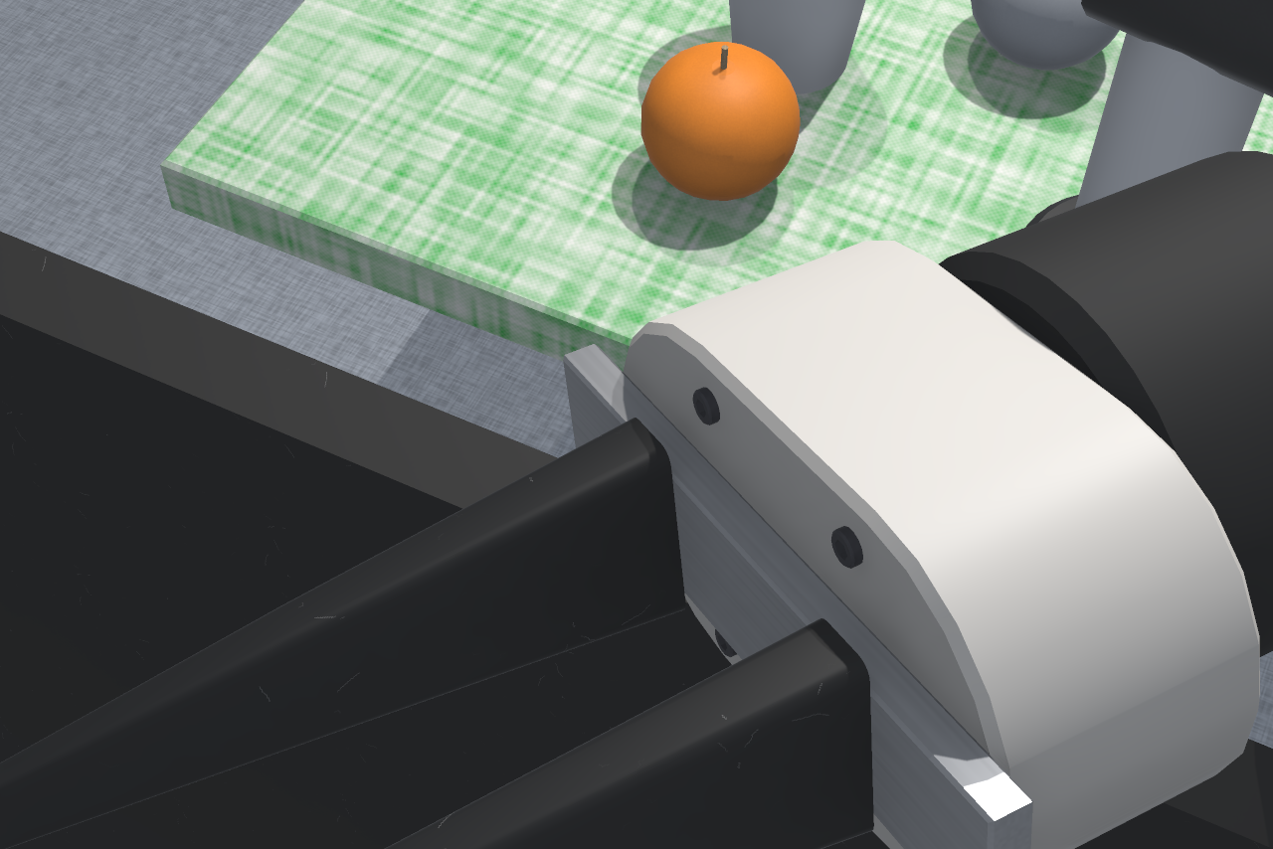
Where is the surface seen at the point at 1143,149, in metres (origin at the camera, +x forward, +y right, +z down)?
(0.620, 0.167, -0.090)

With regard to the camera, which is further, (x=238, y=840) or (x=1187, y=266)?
(x=238, y=840)

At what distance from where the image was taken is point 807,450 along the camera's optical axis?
22.8 cm

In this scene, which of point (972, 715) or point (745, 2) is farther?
point (745, 2)

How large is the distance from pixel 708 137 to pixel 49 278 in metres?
0.341

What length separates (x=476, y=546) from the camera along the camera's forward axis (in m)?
0.245

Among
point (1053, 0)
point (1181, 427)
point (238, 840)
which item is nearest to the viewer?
point (1181, 427)

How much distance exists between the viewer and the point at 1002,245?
254mm

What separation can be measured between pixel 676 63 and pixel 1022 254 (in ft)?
1.624

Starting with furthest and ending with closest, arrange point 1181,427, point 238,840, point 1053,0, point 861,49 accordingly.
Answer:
point 861,49
point 1053,0
point 238,840
point 1181,427

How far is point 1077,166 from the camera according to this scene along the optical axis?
771mm

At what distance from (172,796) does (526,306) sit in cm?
22.6

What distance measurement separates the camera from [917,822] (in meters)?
0.220

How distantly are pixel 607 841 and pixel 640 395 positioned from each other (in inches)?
3.00

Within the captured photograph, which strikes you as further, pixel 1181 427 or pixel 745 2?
pixel 745 2

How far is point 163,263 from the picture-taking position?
1925 mm

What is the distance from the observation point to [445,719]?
47.6 centimetres

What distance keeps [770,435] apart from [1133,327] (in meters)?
0.047

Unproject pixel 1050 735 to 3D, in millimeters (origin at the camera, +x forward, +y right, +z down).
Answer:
(211, 46, 35)

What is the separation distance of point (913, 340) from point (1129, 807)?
64 mm

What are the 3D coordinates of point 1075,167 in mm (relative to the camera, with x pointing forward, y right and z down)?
(771, 179, -105)

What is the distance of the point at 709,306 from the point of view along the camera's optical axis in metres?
0.259

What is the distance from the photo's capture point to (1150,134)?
24.15 inches
